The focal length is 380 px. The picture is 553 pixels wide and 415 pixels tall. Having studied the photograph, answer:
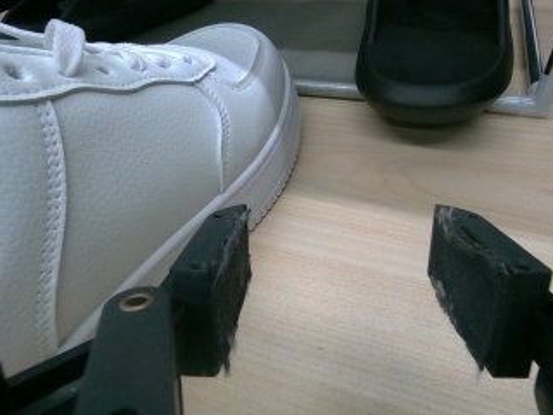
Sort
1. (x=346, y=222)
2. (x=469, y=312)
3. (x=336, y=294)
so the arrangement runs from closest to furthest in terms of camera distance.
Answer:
(x=469, y=312) < (x=336, y=294) < (x=346, y=222)

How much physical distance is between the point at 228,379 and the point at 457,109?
16.6cm

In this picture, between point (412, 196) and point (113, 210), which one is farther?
point (412, 196)

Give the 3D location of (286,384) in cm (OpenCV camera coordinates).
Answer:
(0.4, 6.3, 13.4)

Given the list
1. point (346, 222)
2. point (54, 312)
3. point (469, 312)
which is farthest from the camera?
point (346, 222)

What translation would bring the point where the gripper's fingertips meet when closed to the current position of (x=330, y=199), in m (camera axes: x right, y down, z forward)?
(0.011, -0.013, 0.085)

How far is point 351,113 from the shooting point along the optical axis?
25.2 centimetres

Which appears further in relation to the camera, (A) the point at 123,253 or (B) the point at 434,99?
(B) the point at 434,99

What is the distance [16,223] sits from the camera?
98 millimetres

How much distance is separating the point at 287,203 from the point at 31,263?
0.12 m

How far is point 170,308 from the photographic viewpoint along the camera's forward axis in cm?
6.7

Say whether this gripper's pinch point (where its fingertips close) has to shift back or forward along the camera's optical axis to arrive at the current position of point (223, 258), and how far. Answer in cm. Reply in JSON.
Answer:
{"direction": "back", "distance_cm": 3.4}

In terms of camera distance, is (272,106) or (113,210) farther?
(272,106)

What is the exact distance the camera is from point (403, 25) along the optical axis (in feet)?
0.87

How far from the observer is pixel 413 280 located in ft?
0.51

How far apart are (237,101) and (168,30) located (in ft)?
0.91

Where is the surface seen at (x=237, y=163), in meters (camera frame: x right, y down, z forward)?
(-0.017, -0.020, 0.169)

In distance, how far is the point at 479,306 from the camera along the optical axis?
7.3cm

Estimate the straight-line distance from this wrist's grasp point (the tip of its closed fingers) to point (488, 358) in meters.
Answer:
0.05

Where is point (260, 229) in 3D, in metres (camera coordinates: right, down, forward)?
(-0.008, 0.011, 0.189)

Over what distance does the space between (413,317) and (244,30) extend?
0.19 metres

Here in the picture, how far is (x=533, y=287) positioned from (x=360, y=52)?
0.676ft

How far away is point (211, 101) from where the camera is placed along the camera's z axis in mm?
165

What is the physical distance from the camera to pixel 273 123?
0.19m

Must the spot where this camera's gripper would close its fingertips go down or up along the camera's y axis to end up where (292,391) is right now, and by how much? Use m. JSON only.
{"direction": "down", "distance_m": 0.056}

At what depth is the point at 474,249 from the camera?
0.246 ft

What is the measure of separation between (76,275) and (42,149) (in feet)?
0.12
